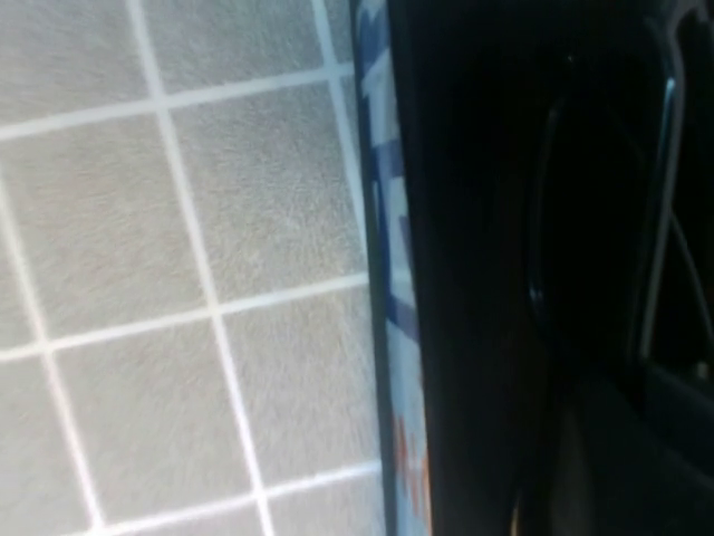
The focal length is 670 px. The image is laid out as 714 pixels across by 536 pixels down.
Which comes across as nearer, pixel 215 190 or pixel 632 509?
pixel 632 509

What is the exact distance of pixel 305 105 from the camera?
0.519 feet

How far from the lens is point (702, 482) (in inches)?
2.96

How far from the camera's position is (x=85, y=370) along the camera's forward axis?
0.530ft

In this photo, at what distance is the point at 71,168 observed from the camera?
154 mm

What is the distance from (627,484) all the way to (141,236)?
11.9 centimetres

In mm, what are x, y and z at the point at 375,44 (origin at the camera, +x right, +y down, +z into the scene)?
(4, -50, 142)

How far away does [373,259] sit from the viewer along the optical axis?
6.43 inches

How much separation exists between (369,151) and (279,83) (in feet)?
0.086

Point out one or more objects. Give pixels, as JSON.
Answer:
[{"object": "black glasses", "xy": [591, 201]}]

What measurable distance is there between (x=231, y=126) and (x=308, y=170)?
0.020 metres

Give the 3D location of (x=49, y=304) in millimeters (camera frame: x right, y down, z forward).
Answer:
(-71, 5, 158)

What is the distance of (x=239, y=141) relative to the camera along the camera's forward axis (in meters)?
0.158

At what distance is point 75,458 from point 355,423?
0.068m

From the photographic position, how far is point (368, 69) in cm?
14.9

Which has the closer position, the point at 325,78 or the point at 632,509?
the point at 632,509

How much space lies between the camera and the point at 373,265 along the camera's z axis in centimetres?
16.4
